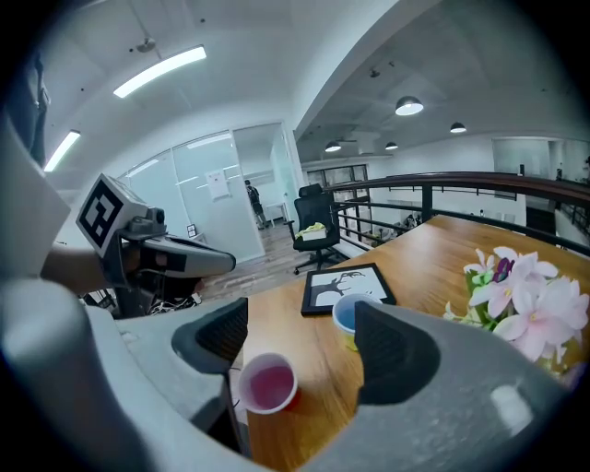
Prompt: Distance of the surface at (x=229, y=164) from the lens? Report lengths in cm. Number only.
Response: 216.2

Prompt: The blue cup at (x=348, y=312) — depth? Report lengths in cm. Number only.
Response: 19.9

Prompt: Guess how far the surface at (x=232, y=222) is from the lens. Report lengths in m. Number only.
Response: 2.384

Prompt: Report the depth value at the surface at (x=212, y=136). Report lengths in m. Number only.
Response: 1.965

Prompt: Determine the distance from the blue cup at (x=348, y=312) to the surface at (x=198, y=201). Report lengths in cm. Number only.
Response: 273.3

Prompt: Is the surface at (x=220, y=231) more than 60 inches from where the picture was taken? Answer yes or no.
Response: yes

